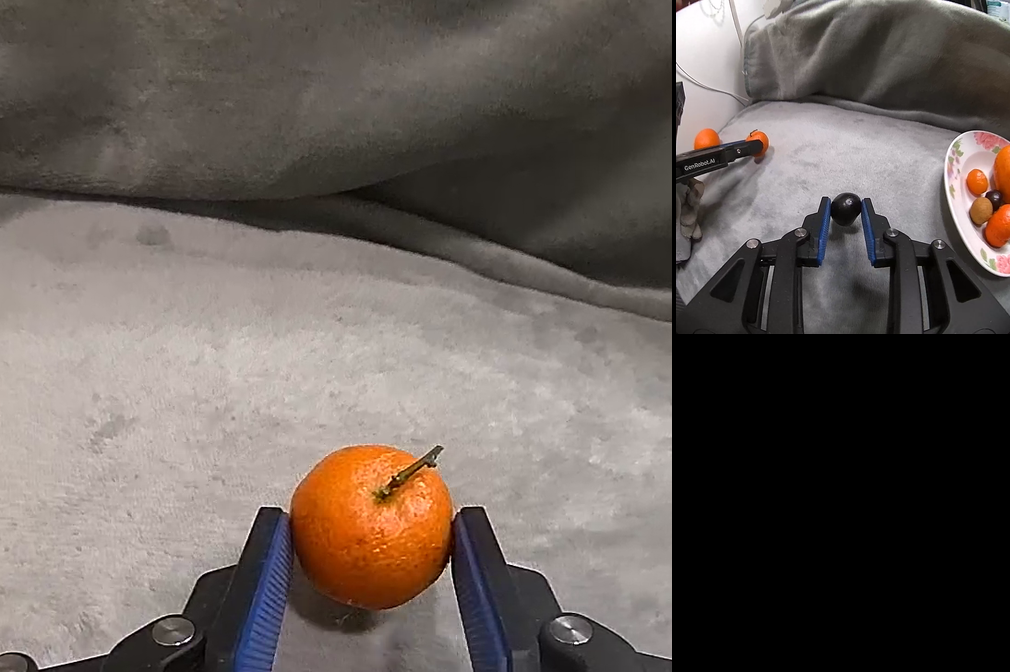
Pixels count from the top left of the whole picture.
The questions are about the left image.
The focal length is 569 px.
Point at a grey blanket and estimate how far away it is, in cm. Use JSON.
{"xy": [218, 411], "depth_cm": 16.3}
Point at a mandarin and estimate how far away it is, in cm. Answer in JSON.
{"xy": [372, 540], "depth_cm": 11.0}
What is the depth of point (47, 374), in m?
0.153
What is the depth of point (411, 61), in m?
0.180
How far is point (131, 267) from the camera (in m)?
0.192
